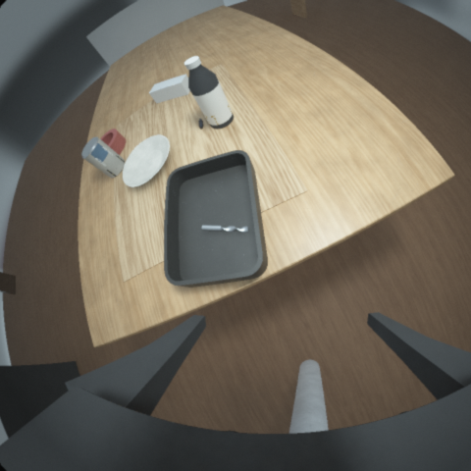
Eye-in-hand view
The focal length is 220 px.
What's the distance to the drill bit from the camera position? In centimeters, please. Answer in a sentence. The drill bit appears at a camera distance of 37.4 cm.
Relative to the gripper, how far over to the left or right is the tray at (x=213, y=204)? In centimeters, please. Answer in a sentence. With respect to the gripper tips, the lateral displacement of the tray is 11.9 cm to the left.
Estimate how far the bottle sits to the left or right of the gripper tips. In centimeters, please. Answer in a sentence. The horizontal offset in the image from the tool tip to the bottle is 13.4 cm to the left.
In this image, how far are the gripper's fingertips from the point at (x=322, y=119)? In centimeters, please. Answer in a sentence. The point at (x=322, y=119) is located 44.9 cm from the end effector's fingertips.
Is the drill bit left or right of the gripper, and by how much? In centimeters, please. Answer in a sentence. To line the gripper up with the drill bit, it needs to move 9.5 cm to the left.
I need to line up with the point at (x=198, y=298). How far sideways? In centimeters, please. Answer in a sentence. Laterally, the point at (x=198, y=298) lies away from the gripper tips by 13.7 cm to the left.
